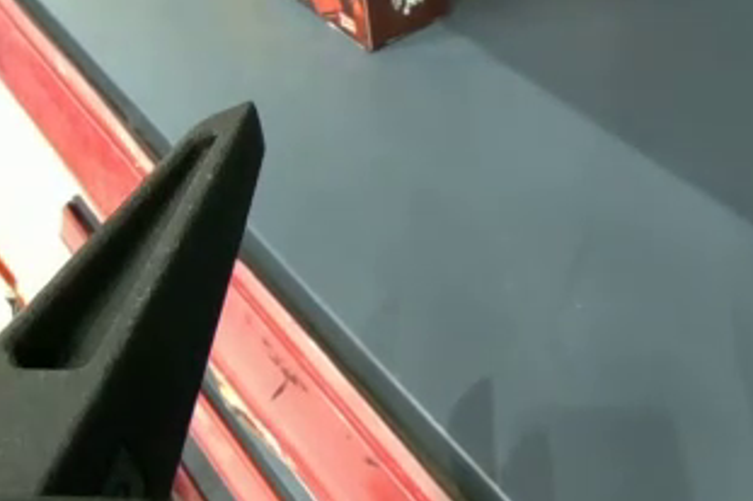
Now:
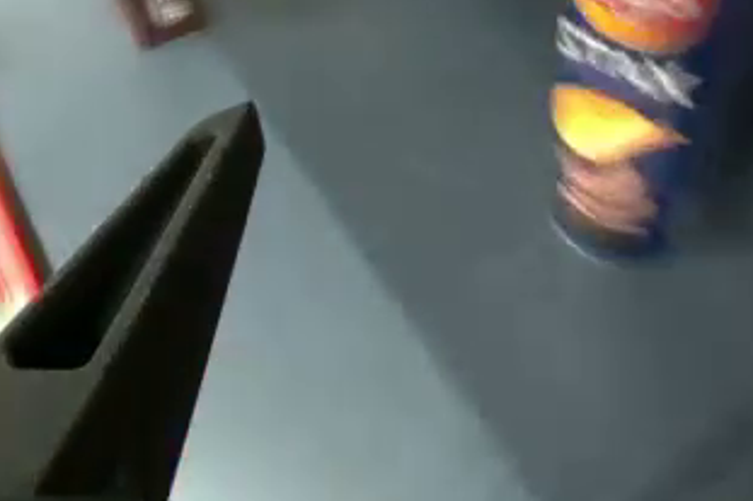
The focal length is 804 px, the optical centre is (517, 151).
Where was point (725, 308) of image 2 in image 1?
out of view
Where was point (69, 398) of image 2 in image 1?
on the gripper
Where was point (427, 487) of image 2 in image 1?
out of view
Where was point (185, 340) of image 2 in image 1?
on the gripper
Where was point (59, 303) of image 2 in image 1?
on the gripper
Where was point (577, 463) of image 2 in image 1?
out of view
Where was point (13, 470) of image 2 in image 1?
on the gripper
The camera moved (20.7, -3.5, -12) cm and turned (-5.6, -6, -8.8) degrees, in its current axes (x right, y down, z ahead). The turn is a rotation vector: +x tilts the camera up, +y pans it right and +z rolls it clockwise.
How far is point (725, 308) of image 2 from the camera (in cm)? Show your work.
Same point in image 1: out of view, so can't triangulate
Depth by eye ≈ 37.3 cm
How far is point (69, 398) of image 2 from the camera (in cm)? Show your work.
Same point in image 1: it moves with the camera, so can't triangulate
Depth by eye ≈ 7.2 cm
